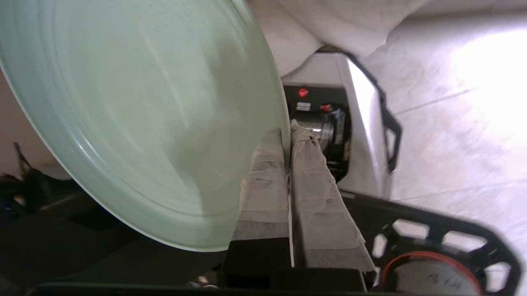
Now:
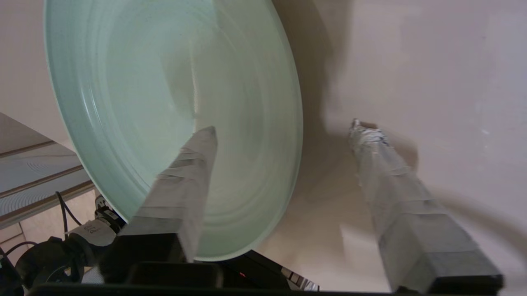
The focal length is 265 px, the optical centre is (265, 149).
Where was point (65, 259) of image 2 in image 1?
[18, 189]
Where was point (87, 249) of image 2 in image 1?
[43, 183]
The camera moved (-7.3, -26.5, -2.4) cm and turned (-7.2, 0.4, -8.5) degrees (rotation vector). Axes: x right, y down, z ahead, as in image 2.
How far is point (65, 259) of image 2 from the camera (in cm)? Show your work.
Match in image 1: (18, 189)
Lens distortion: small
With the camera's turn undone = (18, 189) rotated by (7.2, -0.4, 8.5) degrees = (14, 119)
Shift in y = 119 - 259 = -140 px
Pixels from centre = 119 - 149 = -30 px
Depth = (focal length · move down - pixels from centre · move ahead) / shift = (265 · (-26.5) - (-30) · (-2.4)) / (-140) = (-7022.5 - 72) / (-140) = -7094.5 / (-140) = 50.7 cm
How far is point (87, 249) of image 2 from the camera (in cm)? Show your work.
Match in image 1: (43, 183)
Lens distortion: small
With the camera's turn undone = (43, 183) rotated by (7.2, -0.4, 8.5) degrees = (40, 116)
Shift in y = 116 - 249 = -133 px
Pixels from centre = 116 - 149 = -33 px
Depth = (focal length · move down - pixels from centre · move ahead) / shift = (265 · (-26.5) - (-33) · (-2.4)) / (-133) = (-7022.5 - 79.2) / (-133) = -7101.7 / (-133) = 53.4 cm
